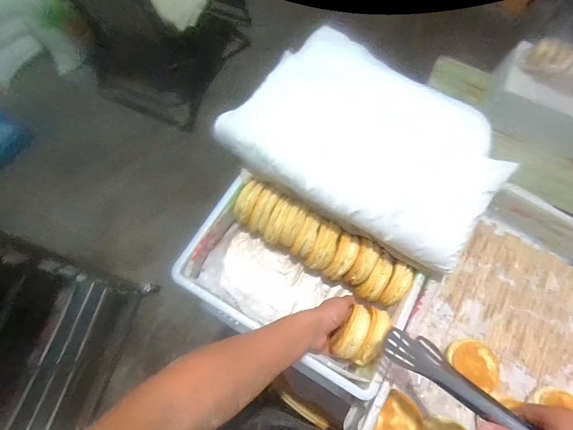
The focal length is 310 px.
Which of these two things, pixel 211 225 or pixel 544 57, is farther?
pixel 544 57

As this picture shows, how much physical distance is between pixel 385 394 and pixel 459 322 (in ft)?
0.874

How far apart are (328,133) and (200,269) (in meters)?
0.388

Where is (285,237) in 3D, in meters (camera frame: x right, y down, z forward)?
(-0.002, 0.045, 0.640)

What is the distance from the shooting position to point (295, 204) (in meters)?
0.646

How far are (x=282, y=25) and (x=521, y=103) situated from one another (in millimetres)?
1636

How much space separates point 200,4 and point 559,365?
1.700 meters

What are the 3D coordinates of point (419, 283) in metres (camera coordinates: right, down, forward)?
(0.248, 0.127, 0.582)

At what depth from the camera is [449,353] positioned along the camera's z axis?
61.3cm

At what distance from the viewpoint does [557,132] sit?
1200mm

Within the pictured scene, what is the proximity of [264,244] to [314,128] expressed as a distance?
277 mm

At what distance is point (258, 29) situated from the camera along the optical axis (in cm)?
216.7

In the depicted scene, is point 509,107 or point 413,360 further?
point 509,107

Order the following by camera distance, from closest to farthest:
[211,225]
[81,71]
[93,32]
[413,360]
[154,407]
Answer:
[154,407] < [413,360] < [211,225] < [93,32] < [81,71]

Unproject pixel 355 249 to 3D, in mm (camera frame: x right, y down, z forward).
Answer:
(134, 68, 609)

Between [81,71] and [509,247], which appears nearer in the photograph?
[509,247]

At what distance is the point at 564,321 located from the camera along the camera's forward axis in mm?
692

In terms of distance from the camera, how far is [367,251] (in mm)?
606

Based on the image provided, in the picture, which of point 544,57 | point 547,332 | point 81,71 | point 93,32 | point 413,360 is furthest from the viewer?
point 81,71

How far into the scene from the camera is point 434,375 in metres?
0.410

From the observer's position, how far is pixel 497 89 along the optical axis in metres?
1.270

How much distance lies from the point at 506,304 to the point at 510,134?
929 millimetres

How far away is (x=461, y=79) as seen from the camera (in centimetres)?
139.2
